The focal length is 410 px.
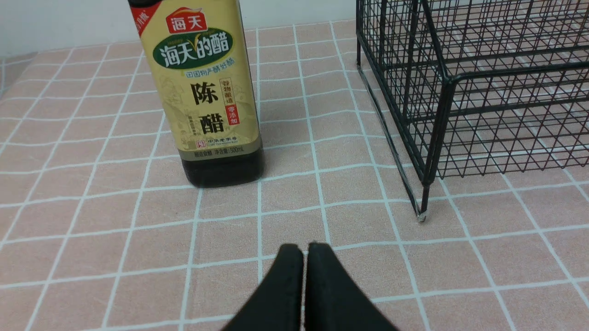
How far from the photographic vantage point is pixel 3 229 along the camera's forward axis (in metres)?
0.349

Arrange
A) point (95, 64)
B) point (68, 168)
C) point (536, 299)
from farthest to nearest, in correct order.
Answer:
point (95, 64) → point (68, 168) → point (536, 299)

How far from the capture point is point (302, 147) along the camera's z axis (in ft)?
1.338

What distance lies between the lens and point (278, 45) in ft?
1.888

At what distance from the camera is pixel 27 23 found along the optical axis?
23.12 inches

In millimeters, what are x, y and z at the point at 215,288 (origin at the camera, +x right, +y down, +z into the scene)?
(-58, 84, 296)

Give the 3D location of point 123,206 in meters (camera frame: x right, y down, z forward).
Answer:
(-0.150, 0.031, 0.362)

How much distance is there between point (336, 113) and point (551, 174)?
207mm

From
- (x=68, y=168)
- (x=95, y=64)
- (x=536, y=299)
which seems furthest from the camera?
(x=95, y=64)

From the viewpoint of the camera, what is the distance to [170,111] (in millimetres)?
314

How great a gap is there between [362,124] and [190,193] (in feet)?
0.612

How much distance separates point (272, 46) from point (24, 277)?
0.404 metres

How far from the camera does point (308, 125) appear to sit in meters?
0.436

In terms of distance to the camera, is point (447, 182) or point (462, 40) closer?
point (447, 182)

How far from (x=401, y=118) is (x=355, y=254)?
0.145m

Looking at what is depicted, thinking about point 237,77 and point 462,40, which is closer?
point 237,77

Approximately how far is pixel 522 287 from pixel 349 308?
249 millimetres

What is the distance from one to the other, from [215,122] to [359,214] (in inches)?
5.37

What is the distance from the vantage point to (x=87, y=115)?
478 millimetres

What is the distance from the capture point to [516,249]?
30.3cm

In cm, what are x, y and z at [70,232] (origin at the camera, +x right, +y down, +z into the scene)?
(-18.5, 5.1, 34.3)

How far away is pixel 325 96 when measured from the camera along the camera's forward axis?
1.561 feet
